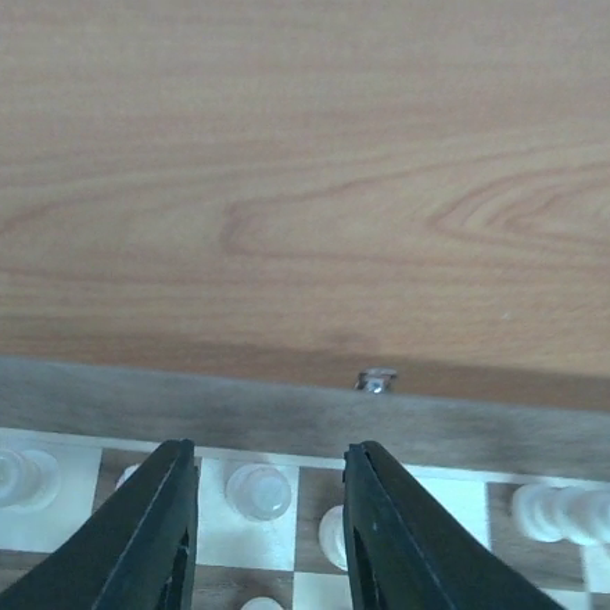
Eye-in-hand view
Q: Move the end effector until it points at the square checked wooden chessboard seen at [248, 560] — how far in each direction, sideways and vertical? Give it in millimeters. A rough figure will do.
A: left 6 millimetres, down 70 millimetres
